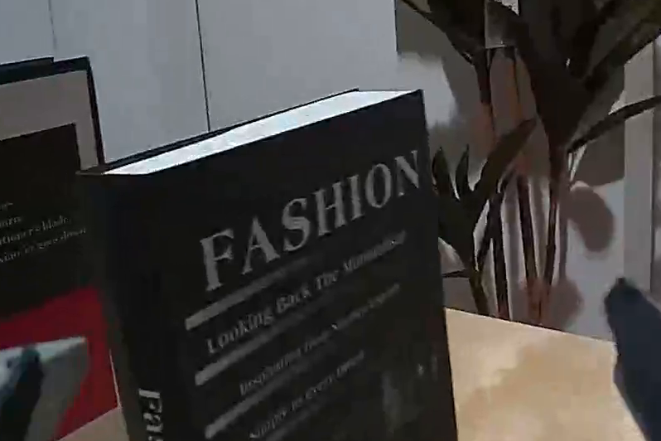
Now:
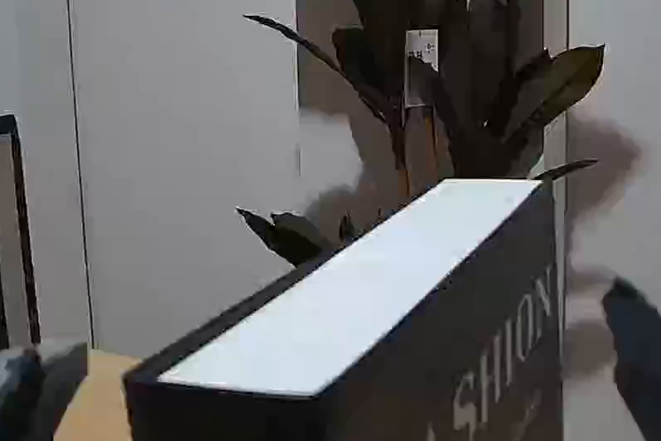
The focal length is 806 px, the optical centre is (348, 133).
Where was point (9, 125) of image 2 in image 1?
[85, 63]
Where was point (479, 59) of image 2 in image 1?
[559, 1]
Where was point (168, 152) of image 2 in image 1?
[285, 95]
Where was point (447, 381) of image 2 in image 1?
[279, 199]
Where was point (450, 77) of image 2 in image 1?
[531, 19]
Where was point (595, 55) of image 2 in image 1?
out of view
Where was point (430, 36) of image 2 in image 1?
out of view
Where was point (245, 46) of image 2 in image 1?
out of view
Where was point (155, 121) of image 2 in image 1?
[272, 66]
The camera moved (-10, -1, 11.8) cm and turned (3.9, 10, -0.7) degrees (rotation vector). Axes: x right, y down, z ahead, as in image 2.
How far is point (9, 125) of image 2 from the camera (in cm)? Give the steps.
In image 1: (85, 63)
Lens distortion: small
Without the rotation = (85, 63) rotated by (-3.9, -10, 0.7) degrees = (-80, 111)
Shift in x = -80 - 9 = -89 px
Pixels from centre = -80 - 348 = -428 px
Depth = (focal length × move right - pixels from centre × move ahead) / shift = (806 × (-10) - (-428) × 11.8) / (-89) = (-8060 - (-5050.4)) / (-89) = -3009.6 / (-89) = 33.8 cm
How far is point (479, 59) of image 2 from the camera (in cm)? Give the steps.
In image 1: (559, 1)
Lens distortion: small
Without the rotation = (559, 1) rotated by (-3.9, -10, 0.7) degrees = (414, 62)
Shift in x = 414 - 479 = -65 px
Pixels from centre = 414 - 348 = 66 px
Depth = (focal length × move right - pixels from centre × move ahead) / shift = (806 × (-10) - 66 × 11.8) / (-65) = (-8060 - 778.8) / (-65) = -8838.8 / (-65) = 136.0 cm
